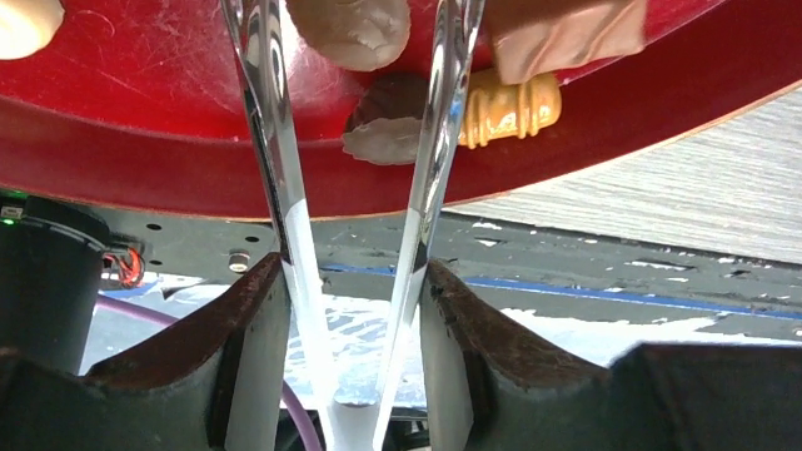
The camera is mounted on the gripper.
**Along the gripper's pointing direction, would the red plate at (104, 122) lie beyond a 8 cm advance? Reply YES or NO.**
NO

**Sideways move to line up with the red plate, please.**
Left: 7.9 cm

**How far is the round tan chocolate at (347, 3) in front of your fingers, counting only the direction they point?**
Around 1.8 cm

